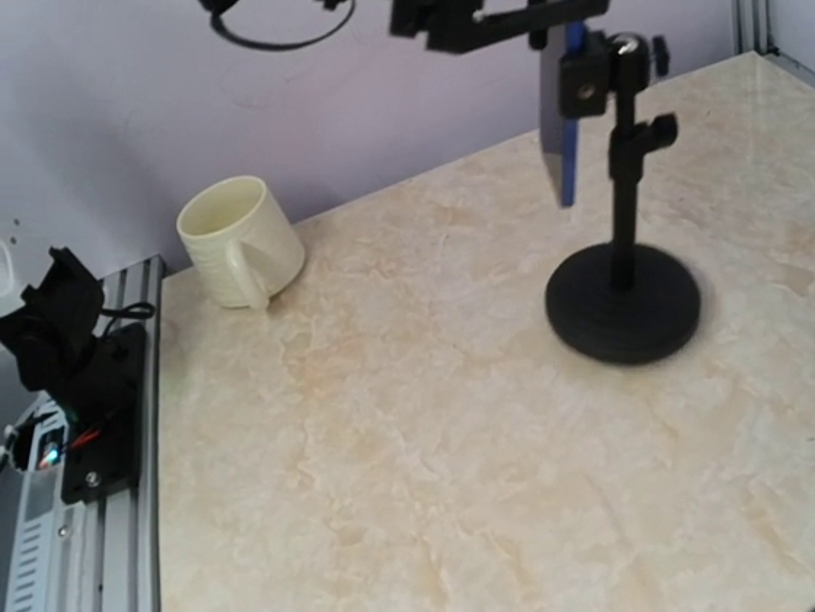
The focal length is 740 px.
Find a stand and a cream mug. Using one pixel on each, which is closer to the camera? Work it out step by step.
Stand: pixel (622, 300), depth ≈ 52.7 cm
Cream mug: pixel (248, 252), depth ≈ 63.8 cm
Compare the depths: 52.7 < 63.8
Closer: stand
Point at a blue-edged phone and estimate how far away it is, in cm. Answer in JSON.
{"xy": [568, 41], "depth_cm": 36.6}
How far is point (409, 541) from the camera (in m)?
0.46
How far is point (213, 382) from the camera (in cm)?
61.3
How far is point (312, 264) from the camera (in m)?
0.70
